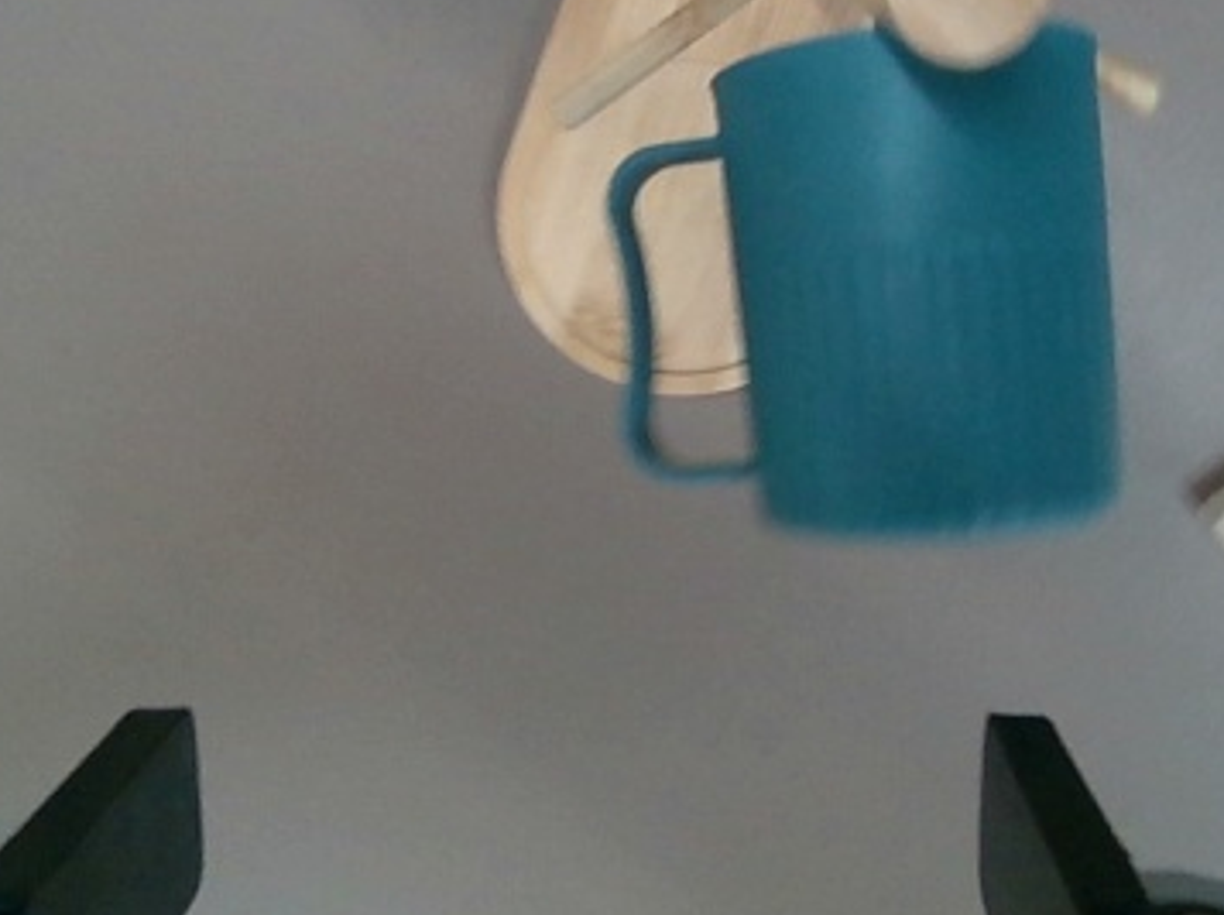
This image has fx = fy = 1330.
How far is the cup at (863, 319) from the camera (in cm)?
25.4
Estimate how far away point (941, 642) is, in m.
0.560
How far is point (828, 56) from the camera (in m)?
0.251
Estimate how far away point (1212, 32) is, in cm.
48.3
